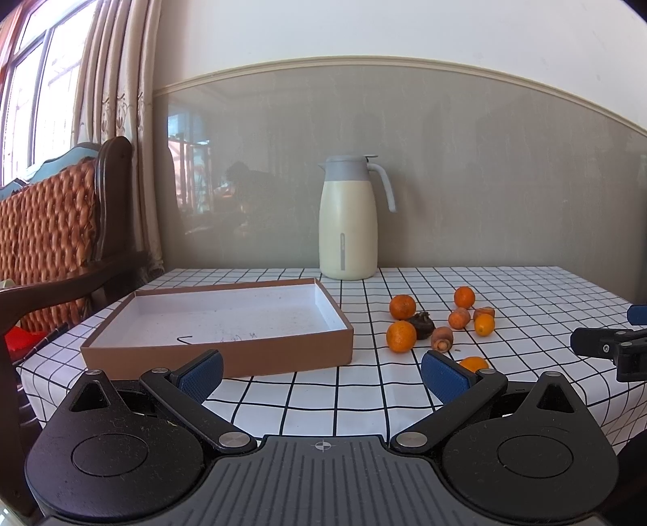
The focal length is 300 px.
- spatial distance the shallow brown cardboard box seen at 226,324 to the spot at pixel 463,355: 34.4 cm
- the spot at pixel 437,156 ↔ the spot at pixel 410,381 distance: 62.0 cm
- line length the spot at pixel 88,234 to the spot at pixel 235,110: 51.5 cm
- the shallow brown cardboard box seen at 226,324 z distance from camera: 45.0 cm
- the spot at pixel 142,176 distance from the spot at pixel 240,273: 42.0 cm
- the spot at pixel 463,355 camera range: 34.5 cm
- the spot at pixel 88,234 depth estimate: 60.7 cm
- camera-to-spot at pixel 142,176 distance: 72.1 cm
